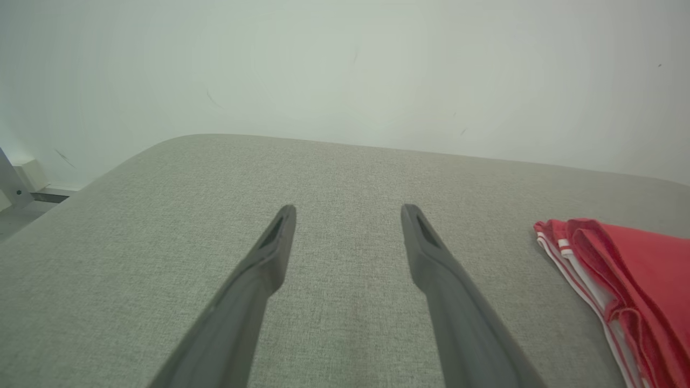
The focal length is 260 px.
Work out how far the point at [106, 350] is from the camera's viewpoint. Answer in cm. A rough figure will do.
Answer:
About 15 centimetres from the camera.
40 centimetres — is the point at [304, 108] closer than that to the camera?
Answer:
No
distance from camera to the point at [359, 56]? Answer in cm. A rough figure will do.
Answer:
Estimated at 53 centimetres.
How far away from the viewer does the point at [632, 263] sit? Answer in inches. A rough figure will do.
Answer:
It's roughly 7 inches from the lens.
